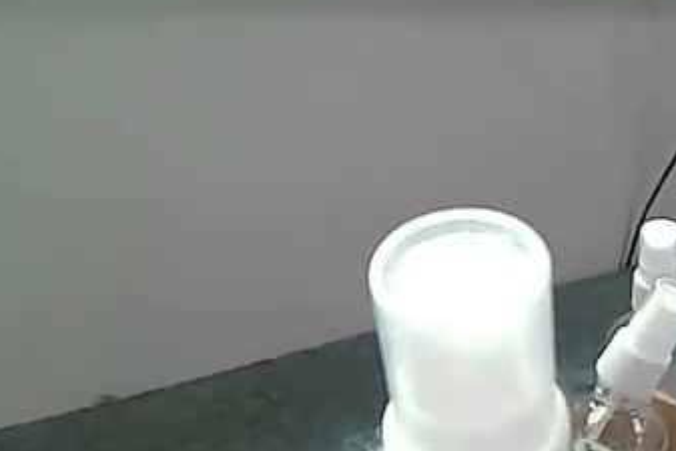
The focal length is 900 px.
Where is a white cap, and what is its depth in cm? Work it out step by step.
Position in the image: (632, 365)
Opposite edges: (627, 325), (670, 354)
Size in the image = sqrt((670 - 627)^2 + (354 - 325)^2) = 52 px
Physical size ≈ 2.3 cm
Depth = focal length * physical size / size in the image = 900 * 2.3 / 52 = 39.8 cm
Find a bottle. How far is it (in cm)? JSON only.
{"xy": [618, 415], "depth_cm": 42.2}
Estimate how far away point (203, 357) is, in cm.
61.8
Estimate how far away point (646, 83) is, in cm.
78.1
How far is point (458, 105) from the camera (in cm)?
66.9
